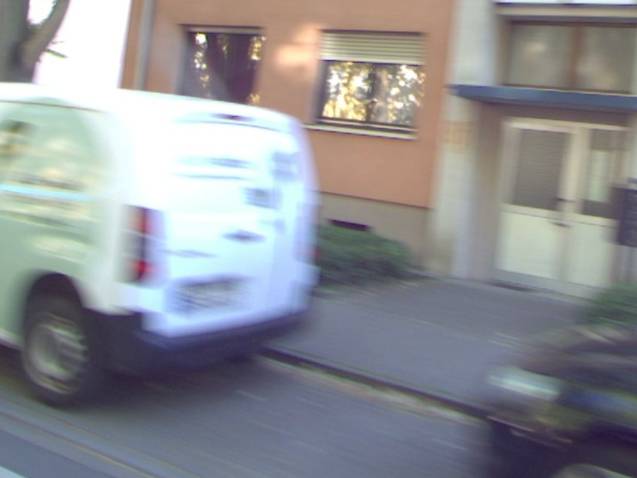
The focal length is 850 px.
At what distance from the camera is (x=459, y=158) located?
10.8 m

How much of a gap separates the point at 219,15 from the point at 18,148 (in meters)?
8.56

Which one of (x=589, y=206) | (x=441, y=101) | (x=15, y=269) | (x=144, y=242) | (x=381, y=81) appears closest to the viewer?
(x=144, y=242)

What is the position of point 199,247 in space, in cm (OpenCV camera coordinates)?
(-68, 4, 496)

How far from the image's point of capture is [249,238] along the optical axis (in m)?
5.16

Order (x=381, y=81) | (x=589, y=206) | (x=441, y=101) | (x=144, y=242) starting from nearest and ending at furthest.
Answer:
(x=144, y=242), (x=589, y=206), (x=441, y=101), (x=381, y=81)

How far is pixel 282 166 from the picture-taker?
223 inches

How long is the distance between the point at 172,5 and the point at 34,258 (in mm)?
9688

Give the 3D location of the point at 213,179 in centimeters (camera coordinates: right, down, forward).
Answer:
(-62, -34, 507)

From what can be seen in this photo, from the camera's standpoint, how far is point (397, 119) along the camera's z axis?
475 inches

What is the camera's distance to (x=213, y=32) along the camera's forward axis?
13.6 meters

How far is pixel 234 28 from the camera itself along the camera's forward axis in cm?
1337

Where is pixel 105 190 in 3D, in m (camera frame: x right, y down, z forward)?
(-1.18, -0.26, 4.82)

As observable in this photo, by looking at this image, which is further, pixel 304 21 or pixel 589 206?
pixel 304 21

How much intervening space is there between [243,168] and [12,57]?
8.40 m

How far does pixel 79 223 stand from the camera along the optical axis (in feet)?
15.9

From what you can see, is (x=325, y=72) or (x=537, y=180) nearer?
(x=537, y=180)

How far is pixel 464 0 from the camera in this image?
10664 mm

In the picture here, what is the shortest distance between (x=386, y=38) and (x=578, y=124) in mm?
3016

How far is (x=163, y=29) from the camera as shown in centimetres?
1405

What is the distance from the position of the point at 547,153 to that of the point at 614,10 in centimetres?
187

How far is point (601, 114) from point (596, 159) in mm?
601

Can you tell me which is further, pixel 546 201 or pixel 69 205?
pixel 546 201
